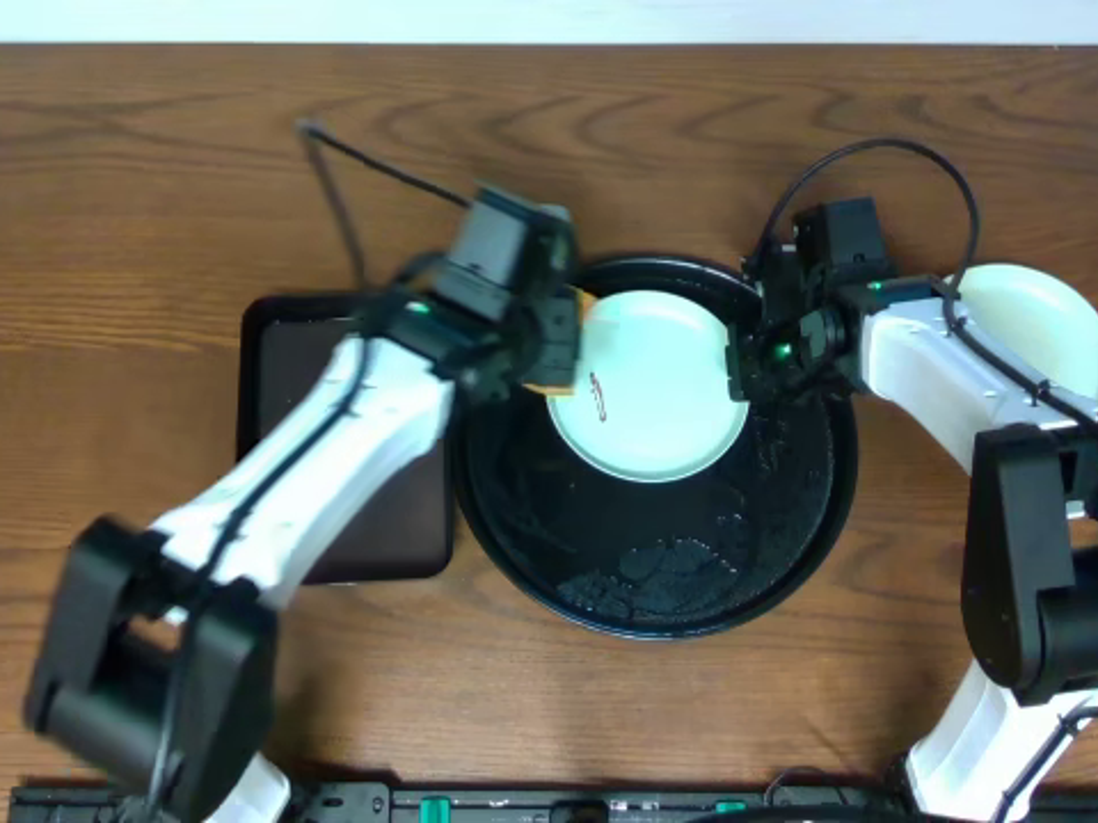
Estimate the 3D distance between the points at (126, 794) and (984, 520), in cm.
41.4
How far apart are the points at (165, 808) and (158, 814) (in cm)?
1.0
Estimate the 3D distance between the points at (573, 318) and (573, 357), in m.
0.028
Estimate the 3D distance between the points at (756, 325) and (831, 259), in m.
0.114
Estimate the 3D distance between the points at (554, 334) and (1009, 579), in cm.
35.6
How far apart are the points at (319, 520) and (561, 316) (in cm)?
30.2
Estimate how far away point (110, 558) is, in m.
0.436
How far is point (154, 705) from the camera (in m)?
0.457
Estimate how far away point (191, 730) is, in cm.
43.6
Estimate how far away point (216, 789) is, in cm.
47.3
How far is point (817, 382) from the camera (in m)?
0.814
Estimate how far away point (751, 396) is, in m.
0.852
